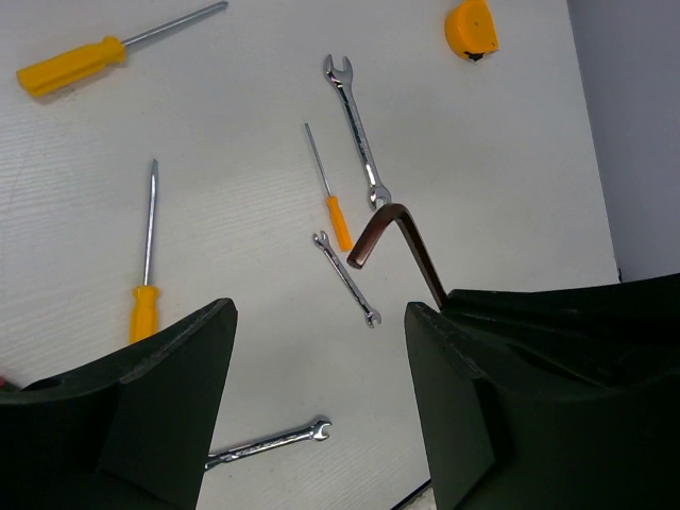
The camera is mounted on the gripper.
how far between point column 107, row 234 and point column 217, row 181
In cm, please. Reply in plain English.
Straight-line distance, point column 107, row 234 to point column 217, row 181: 8.8 cm.
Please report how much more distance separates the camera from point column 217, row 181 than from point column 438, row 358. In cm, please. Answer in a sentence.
The depth offset of point column 217, row 181 relative to point column 438, row 358 is 22.2 cm.
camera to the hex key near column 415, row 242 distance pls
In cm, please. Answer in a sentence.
The distance between the camera and the hex key near column 415, row 242 comes out to 16.7 cm.
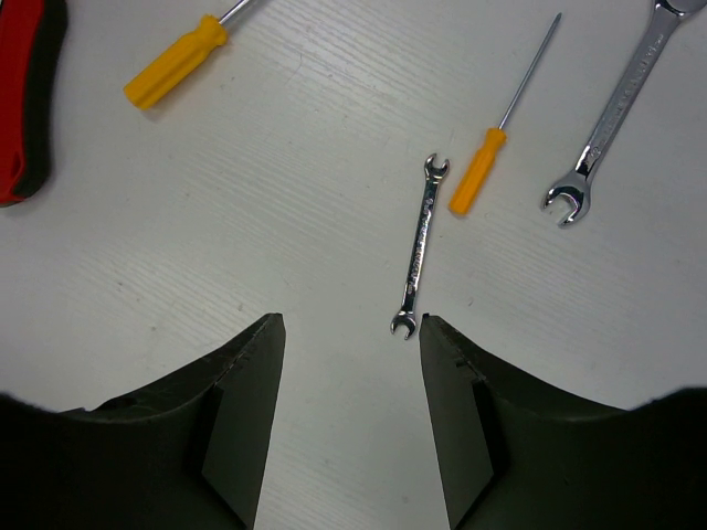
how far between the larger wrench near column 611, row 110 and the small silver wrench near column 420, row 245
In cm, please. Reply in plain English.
Straight-line distance, the larger wrench near column 611, row 110 to the small silver wrench near column 420, row 245: 12.6 cm.
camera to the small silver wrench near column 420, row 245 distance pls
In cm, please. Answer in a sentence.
The distance between the camera and the small silver wrench near column 420, row 245 comes out to 25.2 cm.
